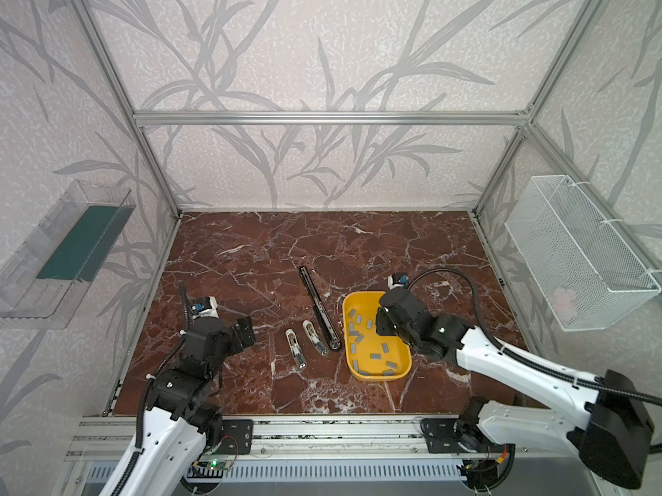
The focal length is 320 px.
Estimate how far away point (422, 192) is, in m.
1.23
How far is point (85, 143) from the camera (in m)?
0.80
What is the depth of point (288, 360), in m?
0.87
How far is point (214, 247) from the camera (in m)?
1.13
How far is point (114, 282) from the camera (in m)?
0.92
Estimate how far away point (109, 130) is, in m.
0.89
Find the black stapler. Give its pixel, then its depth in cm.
(324, 321), 91.7 cm
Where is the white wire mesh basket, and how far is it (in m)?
(580, 285), 0.787 m
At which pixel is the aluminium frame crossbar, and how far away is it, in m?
(486, 118), 0.970 m
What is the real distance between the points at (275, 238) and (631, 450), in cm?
96.6
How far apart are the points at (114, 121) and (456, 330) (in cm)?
101.9
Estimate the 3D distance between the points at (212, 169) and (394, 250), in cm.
70.4
